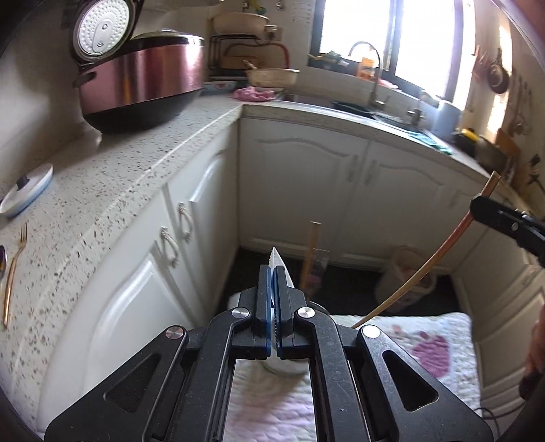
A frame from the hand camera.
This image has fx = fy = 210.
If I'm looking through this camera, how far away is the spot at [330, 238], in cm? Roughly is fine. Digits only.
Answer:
94
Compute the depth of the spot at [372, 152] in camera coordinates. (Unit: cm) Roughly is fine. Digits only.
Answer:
64
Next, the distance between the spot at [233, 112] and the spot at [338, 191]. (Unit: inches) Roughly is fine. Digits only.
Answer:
19
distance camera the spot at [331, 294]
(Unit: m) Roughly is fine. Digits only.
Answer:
0.96
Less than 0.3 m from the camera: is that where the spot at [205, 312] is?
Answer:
No.
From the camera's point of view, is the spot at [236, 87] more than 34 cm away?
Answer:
Yes.
